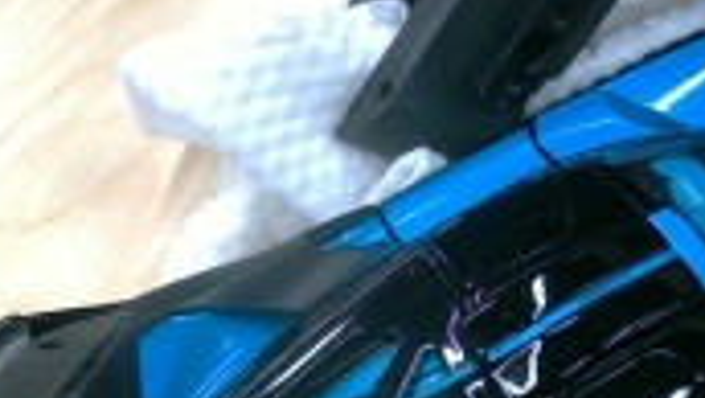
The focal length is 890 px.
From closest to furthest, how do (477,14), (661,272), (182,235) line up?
(661,272) < (477,14) < (182,235)

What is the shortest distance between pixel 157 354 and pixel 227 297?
1.1 cm

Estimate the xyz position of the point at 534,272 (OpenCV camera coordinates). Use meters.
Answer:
(0.021, 0.009, 0.104)

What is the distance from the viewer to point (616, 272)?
10.2 cm

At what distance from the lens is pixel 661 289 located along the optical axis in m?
0.101

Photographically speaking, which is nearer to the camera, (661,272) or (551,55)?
(661,272)

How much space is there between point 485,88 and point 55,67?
0.285 feet

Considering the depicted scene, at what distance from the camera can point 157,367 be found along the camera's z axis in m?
0.106

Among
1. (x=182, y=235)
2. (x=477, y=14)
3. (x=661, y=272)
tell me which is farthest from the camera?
(x=182, y=235)

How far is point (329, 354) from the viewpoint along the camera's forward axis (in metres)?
0.104

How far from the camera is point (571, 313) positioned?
9.9cm

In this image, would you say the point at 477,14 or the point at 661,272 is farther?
the point at 477,14

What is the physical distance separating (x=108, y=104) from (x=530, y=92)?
0.258ft

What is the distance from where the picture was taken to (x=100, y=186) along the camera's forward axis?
155 mm

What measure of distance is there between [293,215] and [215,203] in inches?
0.58

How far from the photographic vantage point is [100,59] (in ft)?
0.560

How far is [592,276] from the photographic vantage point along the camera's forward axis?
102 millimetres

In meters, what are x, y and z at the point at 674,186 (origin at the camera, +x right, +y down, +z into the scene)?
(0.042, -0.001, 0.116)

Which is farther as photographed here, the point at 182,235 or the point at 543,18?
the point at 182,235

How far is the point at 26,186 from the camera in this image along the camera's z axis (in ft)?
0.512

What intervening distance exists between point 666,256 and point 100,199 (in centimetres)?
9.5

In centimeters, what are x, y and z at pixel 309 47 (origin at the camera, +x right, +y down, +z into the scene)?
(-0.6, -2.1, 12.9)
